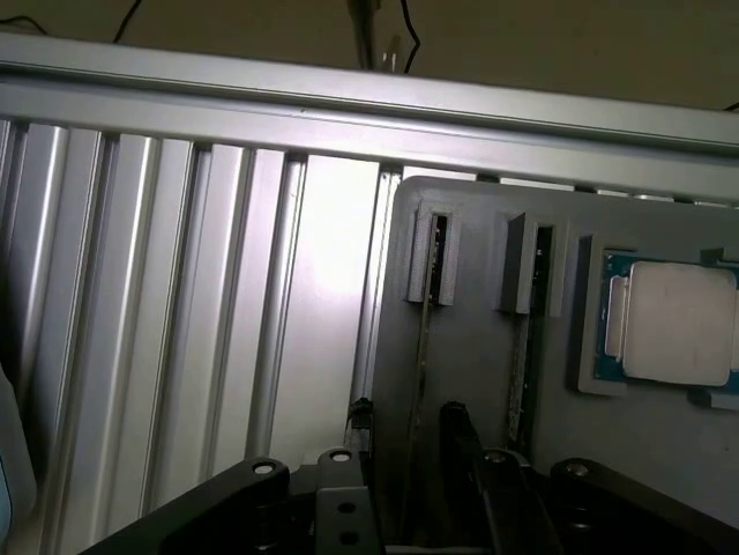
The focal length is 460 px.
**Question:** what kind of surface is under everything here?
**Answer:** Ridged silver metal surface

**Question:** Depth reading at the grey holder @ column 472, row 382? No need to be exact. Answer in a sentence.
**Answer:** The depth at the grey holder @ column 472, row 382 is 174mm.

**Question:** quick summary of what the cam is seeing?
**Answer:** Black gripper fingers are near a grey fixture holding thin boards in upright slots and a silver-topped processor, all on a ridged metal surface.

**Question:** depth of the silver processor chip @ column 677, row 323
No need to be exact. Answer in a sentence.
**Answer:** In camera coordinates, the silver processor chip @ column 677, row 323 has a depth of 159mm.

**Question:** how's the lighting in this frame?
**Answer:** It's fairly dim overall, with a bright glare on part of the metal.

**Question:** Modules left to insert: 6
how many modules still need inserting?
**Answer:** There are 6 modules left to insert.

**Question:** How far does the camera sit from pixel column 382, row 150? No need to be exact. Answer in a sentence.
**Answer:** The camera's distance to pixel column 382, row 150 comes out to 184mm.

